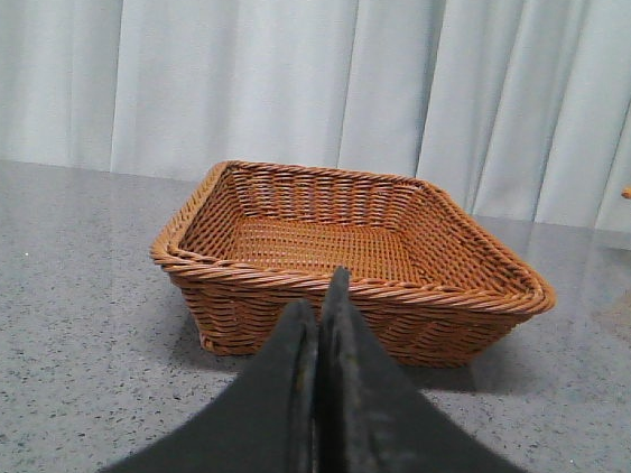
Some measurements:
Depth of the point at (376, 438) from the viewer? Use a full sentence. The range from the camera to the point at (376, 438) is 0.068m.
Under 0.38m from the camera, the point at (554, 75)? no
For this photo, is the point at (34, 326) or the point at (453, 173) closer to the camera? Use a full sentence. Between the point at (34, 326) and the point at (453, 173), the one more in the foreground is the point at (34, 326).
Could you estimate how far the point at (289, 205) is from the camera? Use a full sentence. The point at (289, 205) sits 0.612m from the camera.
Need depth of the point at (611, 107) from the camera. Use a full sentence. Seen from the camera, the point at (611, 107) lies at a depth of 0.771m.
how about the point at (602, 414), is it farther than 0.7m from the camera no
